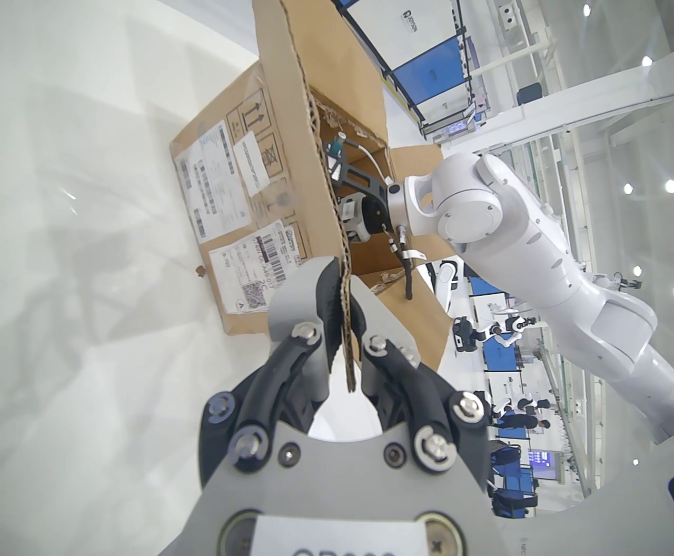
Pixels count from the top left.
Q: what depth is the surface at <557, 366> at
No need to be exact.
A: about 258 inches
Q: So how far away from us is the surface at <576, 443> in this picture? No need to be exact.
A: about 215 inches
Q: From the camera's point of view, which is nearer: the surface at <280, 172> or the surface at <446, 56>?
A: the surface at <280, 172>
